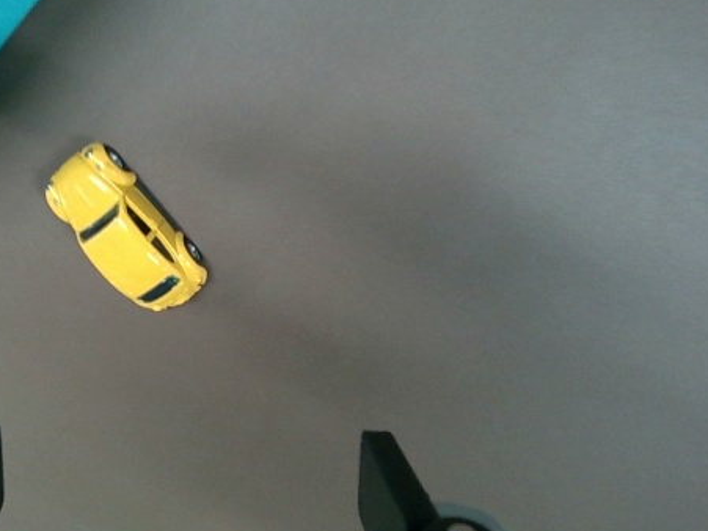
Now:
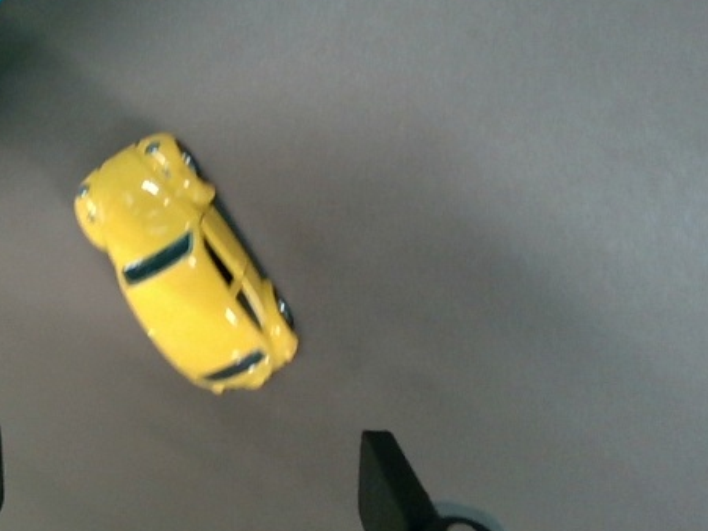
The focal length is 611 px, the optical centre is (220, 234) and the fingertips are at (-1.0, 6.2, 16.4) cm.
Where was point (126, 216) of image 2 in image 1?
[77, 198]
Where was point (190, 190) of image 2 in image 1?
[117, 177]
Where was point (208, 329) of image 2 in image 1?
[137, 265]
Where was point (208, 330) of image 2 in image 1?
[137, 266]
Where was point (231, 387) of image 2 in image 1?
[165, 305]
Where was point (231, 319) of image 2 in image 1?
[151, 258]
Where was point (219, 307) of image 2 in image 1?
[142, 250]
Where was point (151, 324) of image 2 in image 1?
[101, 266]
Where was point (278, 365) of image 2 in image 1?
[194, 288]
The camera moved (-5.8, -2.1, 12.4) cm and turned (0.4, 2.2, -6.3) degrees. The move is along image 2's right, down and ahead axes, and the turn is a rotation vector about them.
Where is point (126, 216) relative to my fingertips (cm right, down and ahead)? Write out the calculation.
Same point in image 1: (77, 198)
Lens distortion: small
Corrected for the turn = (77, 198) rotated by (-0.4, -2.2, 6.3) degrees = (57, 185)
Shift in x = 57 - 126 = -69 px
Pixels from centre = 57 - 220 = -163 px
Depth = (focal length * move right - pixels from centre * move ahead) / shift = (611 * (-5.8) - (-163) * 12.4) / (-69) = (-3543.8 - (-2021.2)) / (-69) = -1522.6 / (-69) = 22.1 cm
Right of the camera = (x - centre x) * depth / focal length = (126 - 220) * 22.1 / 611 = -3.4 cm
Down from the camera = (y - centre y) * depth / focal length = (216 - 234) * 22.1 / 611 = -0.7 cm
Offset = (right, down, depth) - fingertips = (-3.4, -0.7, 22.1) - (-1.0, 6.2, 16.4) = (-2.4, -6.9, 5.7) cm
Between the fingers? no
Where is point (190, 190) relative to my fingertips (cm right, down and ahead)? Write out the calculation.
Same point in image 1: (117, 177)
Lens distortion: small
Corrected for the turn = (117, 177) rotated by (-0.4, -2.2, 6.3) degrees = (100, 169)
Shift in x = 100 - 190 = -90 px
Pixels from centre = 100 - 220 = -120 px
Depth = (focal length * move right - pixels from centre * move ahead) / shift = (611 * (-5.8) - (-120) * 12.4) / (-90) = (-3543.8 - (-1488)) / (-90) = -2055.8 / (-90) = 22.8 cm
Right of the camera = (x - centre x) * depth / focal length = (190 - 220) * 22.8 / 611 = -1.1 cm
Down from the camera = (y - centre y) * depth / focal length = (190 - 234) * 22.8 / 611 = -1.6 cm
Offset = (right, down, depth) - fingertips = (-1.1, -1.6, 22.8) - (-1.0, 6.2, 16.4) = (-0.1, -7.8, 6.4) cm
Between the fingers? no
